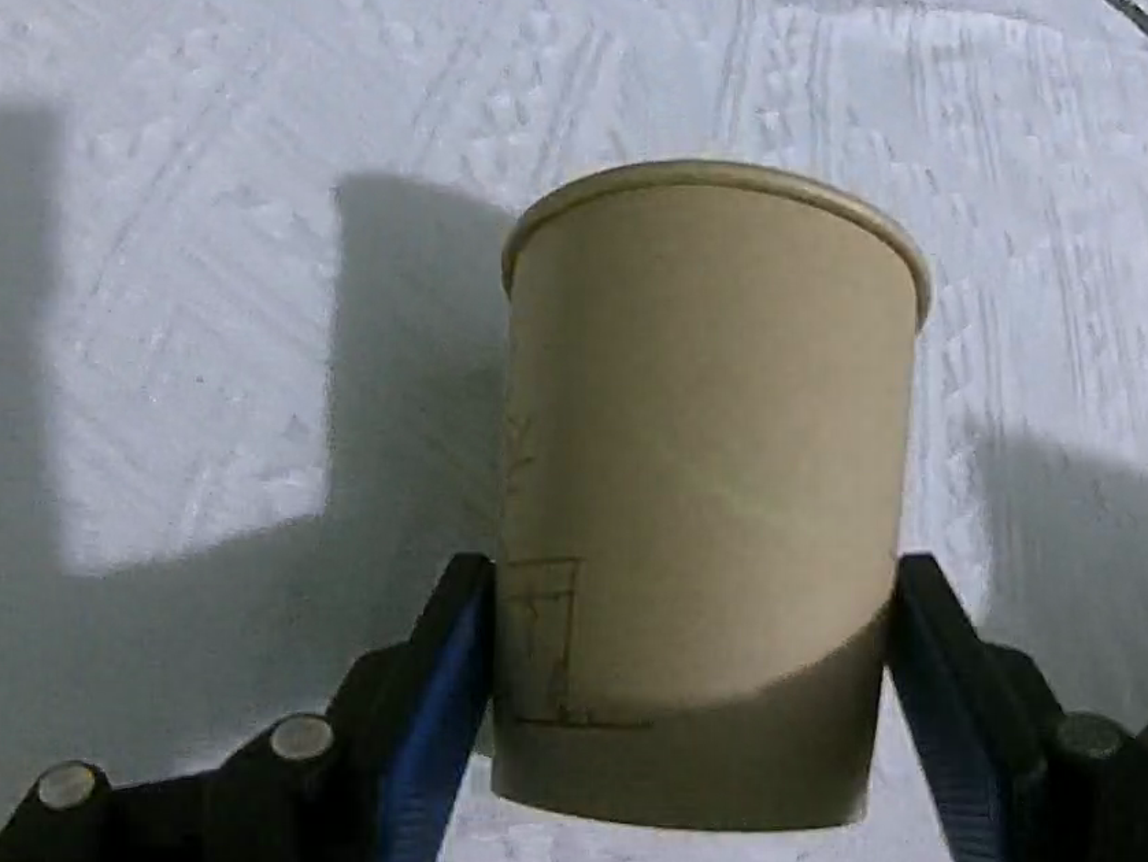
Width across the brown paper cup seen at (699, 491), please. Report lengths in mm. It measures about 57 mm.
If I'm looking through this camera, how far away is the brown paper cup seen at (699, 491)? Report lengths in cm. About 10.3 cm from the camera.
